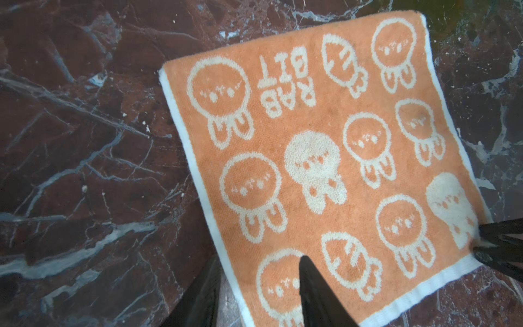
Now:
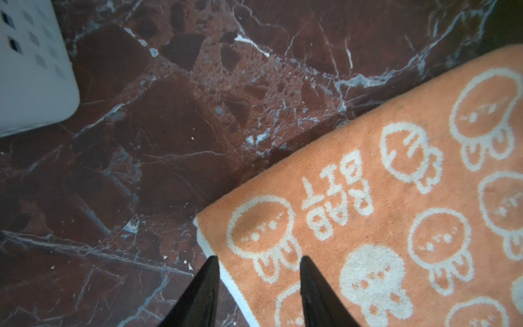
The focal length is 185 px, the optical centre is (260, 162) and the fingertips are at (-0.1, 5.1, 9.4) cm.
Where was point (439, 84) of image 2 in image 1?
[362, 18]
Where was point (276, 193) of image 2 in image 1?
[237, 61]
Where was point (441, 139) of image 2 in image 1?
[367, 62]
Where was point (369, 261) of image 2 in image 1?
[310, 144]
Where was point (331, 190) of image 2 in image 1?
[283, 77]
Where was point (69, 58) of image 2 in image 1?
out of view
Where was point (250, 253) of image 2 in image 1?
[206, 111]
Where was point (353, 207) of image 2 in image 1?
[300, 97]
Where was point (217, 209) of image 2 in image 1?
[183, 58]
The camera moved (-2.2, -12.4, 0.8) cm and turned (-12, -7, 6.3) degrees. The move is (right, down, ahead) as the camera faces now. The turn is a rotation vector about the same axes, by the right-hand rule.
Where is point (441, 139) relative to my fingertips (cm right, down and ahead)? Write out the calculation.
Match in image 1: (367, 62)
Lens distortion: small
Corrected for the turn = (367, 62) rotated by (12, 7, -6.3) degrees = (405, -25)
Disparity in y = -25 − 139 = -164 px
Pixels from centre = -25 − 162 = -187 px
Depth = (focal length × move down − pixels from centre × move ahead) ÷ disparity = (185 × (-12.4) − (-187) × 0.8) ÷ (-164) = (-2294 − (-149.6)) ÷ (-164) = -2144.4 ÷ (-164) = 13.1 cm
Right of the camera = (x − centre x) × depth ÷ focal length = (441 − 260) × 13.1 ÷ 185 = 12.8 cm
Down from the camera = (y − centre y) × depth ÷ focal length = (139 − 162) × 13.1 ÷ 185 = -1.6 cm
From the fingertips = (right, down, depth) − fingertips = (12.8, -1.6, 13.1) − (-0.1, 5.1, 9.4) = (12.9, -6.7, 3.7) cm
Is that point where the fingertips would close? no
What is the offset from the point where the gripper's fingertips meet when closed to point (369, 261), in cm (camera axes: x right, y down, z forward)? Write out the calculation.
Match in image 1: (310, 144)
Lens distortion: small
Corrected for the turn = (310, 144) rotated by (12, 7, -6.3) degrees = (334, 94)
Disparity in y = 94 − 261 = -167 px
Pixels from centre = 94 − 162 = -68 px
Depth = (focal length × move down − pixels from centre × move ahead) ÷ disparity = (185 × (-12.4) − (-68) × 0.8) ÷ (-167) = (-2294 − (-54.4)) ÷ (-167) = -2239.6 ÷ (-167) = 13.4 cm
Right of the camera ≈ 7.9 cm
Down from the camera ≈ 6.8 cm
From the fingertips = (right, down, depth) − fingertips = (7.9, 6.8, 13.4) − (-0.1, 5.1, 9.4) = (8.0, 1.7, 4.0) cm
Is that point where the fingertips would close? no
